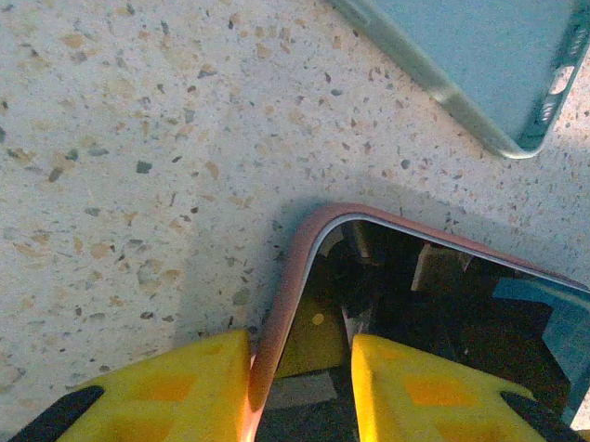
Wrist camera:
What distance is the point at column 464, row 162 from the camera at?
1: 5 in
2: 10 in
1
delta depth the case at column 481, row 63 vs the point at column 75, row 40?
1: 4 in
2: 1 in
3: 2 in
3
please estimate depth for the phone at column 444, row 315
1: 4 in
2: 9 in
1
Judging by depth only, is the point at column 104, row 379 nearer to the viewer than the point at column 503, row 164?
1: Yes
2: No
1
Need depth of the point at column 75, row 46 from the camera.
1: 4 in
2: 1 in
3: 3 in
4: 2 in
3
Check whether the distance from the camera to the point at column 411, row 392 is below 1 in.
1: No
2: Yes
1
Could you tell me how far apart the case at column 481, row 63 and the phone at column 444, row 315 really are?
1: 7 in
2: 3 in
2
